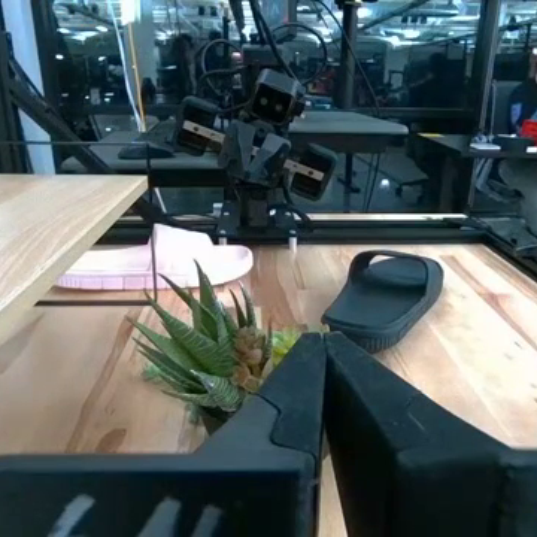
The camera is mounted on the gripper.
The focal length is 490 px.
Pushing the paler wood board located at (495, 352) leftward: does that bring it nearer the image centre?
yes
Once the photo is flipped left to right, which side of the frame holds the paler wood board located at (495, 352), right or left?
left
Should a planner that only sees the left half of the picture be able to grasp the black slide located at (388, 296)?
no
